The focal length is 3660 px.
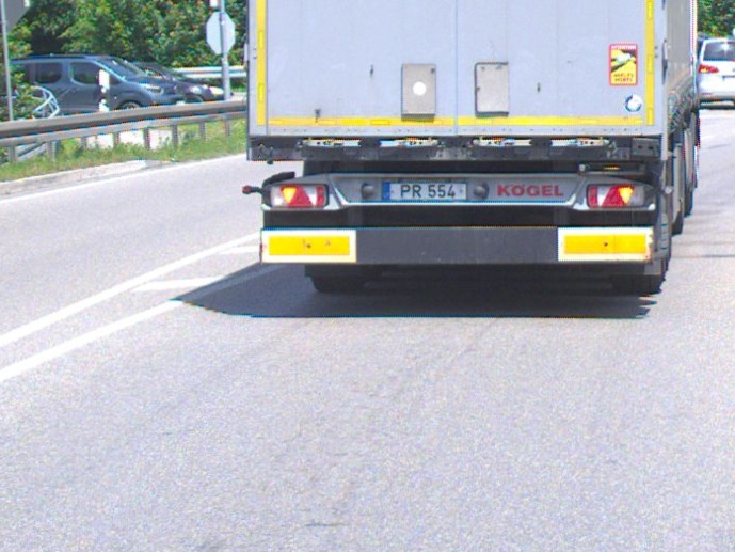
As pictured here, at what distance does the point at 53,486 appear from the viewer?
44.7 ft

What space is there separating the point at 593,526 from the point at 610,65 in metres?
9.45

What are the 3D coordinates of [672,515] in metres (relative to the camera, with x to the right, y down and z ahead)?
(1.06, 0.82, 12.65)

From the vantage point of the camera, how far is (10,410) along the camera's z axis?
16535 millimetres

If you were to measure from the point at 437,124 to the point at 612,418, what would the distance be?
596 centimetres

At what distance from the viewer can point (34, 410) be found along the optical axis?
16.5m

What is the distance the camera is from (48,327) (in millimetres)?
21354

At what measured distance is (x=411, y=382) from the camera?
58.2 feet

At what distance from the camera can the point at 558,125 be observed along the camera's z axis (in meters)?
21.6

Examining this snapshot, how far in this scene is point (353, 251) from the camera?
21840 millimetres

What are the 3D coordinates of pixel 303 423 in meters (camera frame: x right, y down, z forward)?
(-0.28, 0.63, 15.87)

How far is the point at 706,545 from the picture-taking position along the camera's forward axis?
1185 centimetres

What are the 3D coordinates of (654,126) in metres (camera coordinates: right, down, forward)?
(1.70, -0.88, 21.58)

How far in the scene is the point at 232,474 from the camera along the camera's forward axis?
13.8m
